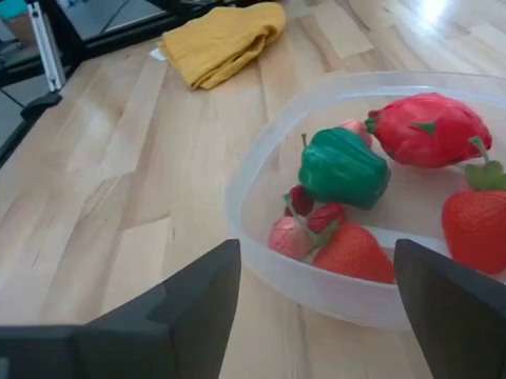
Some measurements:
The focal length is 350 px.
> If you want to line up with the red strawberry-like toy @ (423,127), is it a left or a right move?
right
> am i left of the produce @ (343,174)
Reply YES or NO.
YES
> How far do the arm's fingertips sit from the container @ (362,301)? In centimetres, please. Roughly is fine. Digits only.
5
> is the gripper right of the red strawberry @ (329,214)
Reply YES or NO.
NO
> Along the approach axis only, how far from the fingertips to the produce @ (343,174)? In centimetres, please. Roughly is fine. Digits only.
10
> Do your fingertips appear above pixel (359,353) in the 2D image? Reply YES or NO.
YES
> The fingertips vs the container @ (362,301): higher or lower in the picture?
higher
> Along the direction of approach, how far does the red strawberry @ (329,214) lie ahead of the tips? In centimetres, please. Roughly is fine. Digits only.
8
